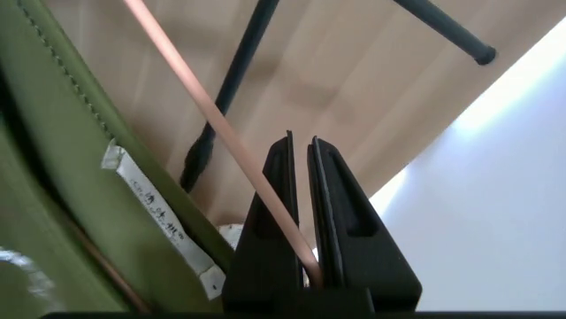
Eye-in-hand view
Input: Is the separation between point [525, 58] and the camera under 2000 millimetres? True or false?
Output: True
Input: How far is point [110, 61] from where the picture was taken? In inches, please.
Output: Approx. 20.6 inches
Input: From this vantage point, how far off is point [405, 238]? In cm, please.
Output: Approx. 95.6 centimetres
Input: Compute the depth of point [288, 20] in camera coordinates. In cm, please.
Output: Approx. 54.5 centimetres
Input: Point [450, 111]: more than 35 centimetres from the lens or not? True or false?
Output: True
